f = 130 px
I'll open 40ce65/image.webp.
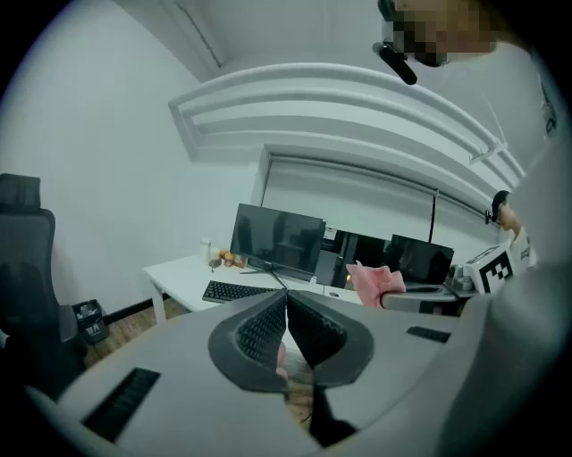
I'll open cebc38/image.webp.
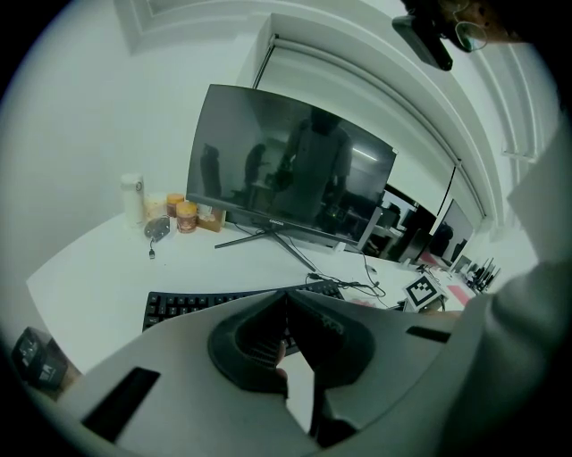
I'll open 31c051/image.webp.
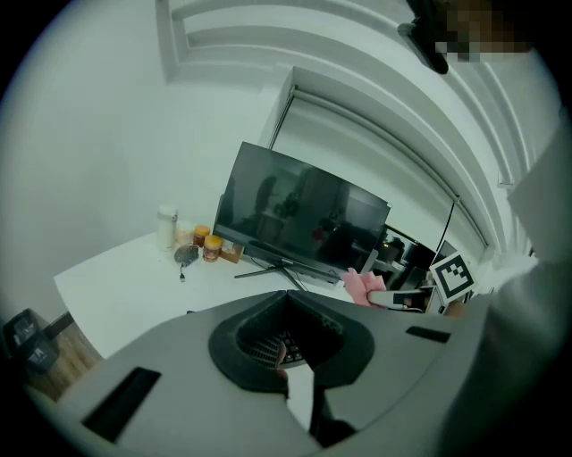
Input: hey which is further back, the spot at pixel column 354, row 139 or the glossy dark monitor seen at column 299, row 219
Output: spot at pixel column 354, row 139
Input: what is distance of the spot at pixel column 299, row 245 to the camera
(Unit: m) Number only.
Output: 0.489
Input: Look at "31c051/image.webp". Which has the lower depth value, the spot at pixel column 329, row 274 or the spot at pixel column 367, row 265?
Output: spot at pixel column 329, row 274
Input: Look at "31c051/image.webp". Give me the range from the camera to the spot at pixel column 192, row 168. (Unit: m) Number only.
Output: 0.609
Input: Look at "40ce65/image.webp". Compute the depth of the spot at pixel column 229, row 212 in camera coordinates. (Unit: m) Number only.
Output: 1.154
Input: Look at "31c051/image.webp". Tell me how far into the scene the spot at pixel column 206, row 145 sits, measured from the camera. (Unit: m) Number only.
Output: 0.584
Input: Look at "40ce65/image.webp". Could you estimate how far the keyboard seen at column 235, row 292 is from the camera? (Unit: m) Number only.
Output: 0.604
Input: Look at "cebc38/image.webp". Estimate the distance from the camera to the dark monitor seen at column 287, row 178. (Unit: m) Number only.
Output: 0.367
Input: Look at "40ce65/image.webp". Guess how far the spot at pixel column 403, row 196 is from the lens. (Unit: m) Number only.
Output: 1.057
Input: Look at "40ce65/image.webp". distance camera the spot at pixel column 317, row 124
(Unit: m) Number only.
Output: 0.949
